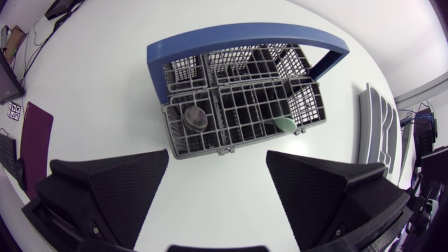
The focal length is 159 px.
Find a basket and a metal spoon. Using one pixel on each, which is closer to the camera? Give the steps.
Basket: pixel (238, 105), depth ~ 20.0 cm
Metal spoon: pixel (195, 118), depth ~ 16.2 cm
Compare the depths: 16.2 < 20.0
Closer to the camera: metal spoon
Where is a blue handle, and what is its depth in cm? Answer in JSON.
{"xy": [245, 38], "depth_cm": 9.4}
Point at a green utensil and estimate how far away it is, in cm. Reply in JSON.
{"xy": [286, 124], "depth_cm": 16.2}
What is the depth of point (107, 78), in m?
0.298
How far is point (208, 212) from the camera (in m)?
0.259
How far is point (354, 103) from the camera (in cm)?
35.5
